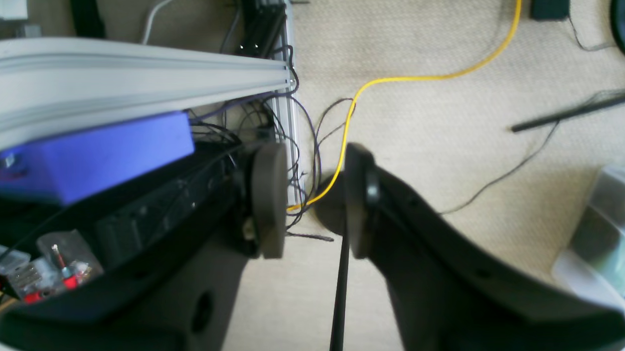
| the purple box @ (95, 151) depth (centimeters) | 19 |
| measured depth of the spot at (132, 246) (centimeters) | 47 |
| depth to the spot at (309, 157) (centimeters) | 84 |
